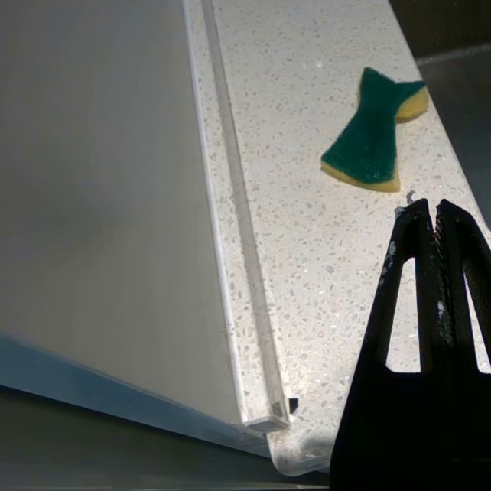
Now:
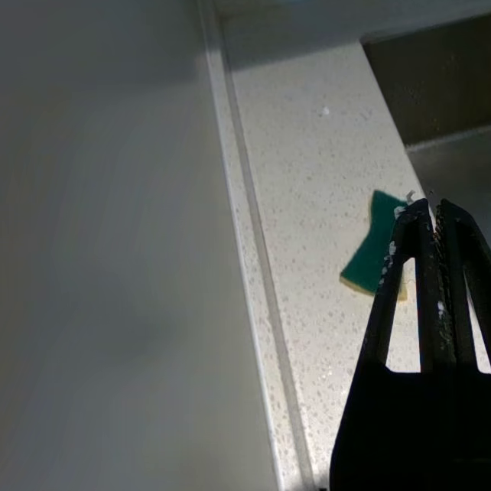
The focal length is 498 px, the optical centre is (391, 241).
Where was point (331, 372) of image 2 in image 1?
[307, 269]
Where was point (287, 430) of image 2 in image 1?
[249, 323]
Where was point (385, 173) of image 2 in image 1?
[377, 56]
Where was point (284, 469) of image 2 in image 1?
[243, 367]
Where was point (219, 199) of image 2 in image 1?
[174, 55]
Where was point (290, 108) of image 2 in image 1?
out of view
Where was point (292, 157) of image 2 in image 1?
[269, 37]
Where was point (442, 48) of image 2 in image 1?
out of view
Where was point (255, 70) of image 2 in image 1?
out of view
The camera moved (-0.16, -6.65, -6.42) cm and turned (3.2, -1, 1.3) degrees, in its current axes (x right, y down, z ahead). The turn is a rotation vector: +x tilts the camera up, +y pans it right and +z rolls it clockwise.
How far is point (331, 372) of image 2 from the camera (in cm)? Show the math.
In image 1: (307, 269)
Lens distortion: small
Without the rotation = (307, 269) rotated by (-3.2, 1, -1.3) degrees = (317, 299)
Disparity in y = 299 - 372 = -73 px
Pixels from centre = 299 - 241 = 58 px
Depth = (focal length * move down - pixels from centre * move ahead) / disparity = (498 * (-6.65) - 58 * (-6.42)) / (-73) = (-3311.7 - (-372.36)) / (-73) = -2939.34 / (-73) = 40.3 cm
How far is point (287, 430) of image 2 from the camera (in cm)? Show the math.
In image 1: (249, 323)
Lens distortion: small
Without the rotation = (249, 323) rotated by (-3.2, 1, -1.3) degrees = (259, 355)
Disparity in y = 355 - 430 = -75 px
Pixels from centre = 355 - 241 = 114 px
Depth = (focal length * move down - pixels from centre * move ahead) / disparity = (498 * (-6.65) - 114 * (-6.42)) / (-75) = (-3311.7 - (-731.88)) / (-75) = -2579.82 / (-75) = 34.4 cm
